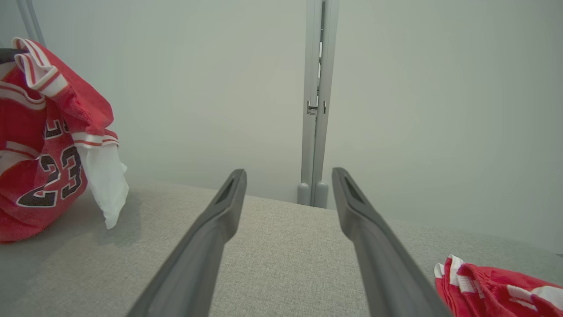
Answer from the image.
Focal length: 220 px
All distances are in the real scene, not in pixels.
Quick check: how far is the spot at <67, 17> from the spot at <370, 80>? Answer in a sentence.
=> distance from the spot at <67, 17> to the spot at <370, 80> is roughly 964mm
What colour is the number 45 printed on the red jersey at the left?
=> The number on the red jersey is 23, not 45, and it is black with a pale outline.
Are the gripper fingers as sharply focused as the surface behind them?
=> No, the gripper fingers look blurrier than the surface behind them.
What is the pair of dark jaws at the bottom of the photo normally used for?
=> Gripping and picking up objects
